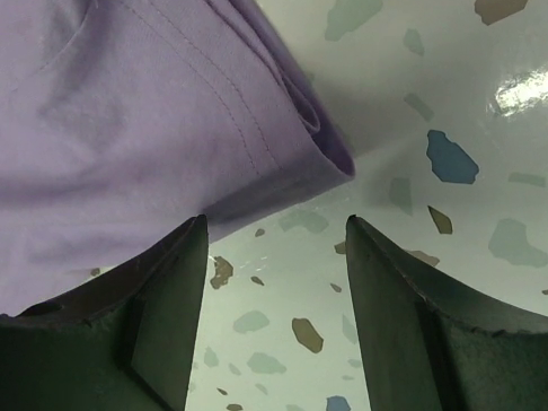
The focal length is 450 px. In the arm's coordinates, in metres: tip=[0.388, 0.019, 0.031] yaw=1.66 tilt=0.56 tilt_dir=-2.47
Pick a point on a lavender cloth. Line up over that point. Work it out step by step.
Lavender cloth: at (106, 94)
Where the gripper would land: (289, 207)
Gap right in the image ≈ -0.068 m
Gap up in the image ≈ 0.039 m
Image right, in the arm's axes = (cos(yaw), sin(yaw)) = (cos(1.66), sin(1.66)) = (-0.089, 0.996)
Image up, in the arm's axes = (-sin(yaw), cos(yaw)) = (-0.996, -0.089)
Move = gap right × image right + gap up × image up = -0.068 × (-0.089, 0.996) + 0.039 × (-0.996, -0.089) = (-0.033, -0.071) m
Goal = tip + move = (0.388, 0.019) + (-0.033, -0.071) = (0.355, -0.052) m
Length of the move = √((-0.033)² + (-0.071)²) = 0.078 m
Already lined up (within 0.02 m)? 0.078 ≥ 0.02, so no
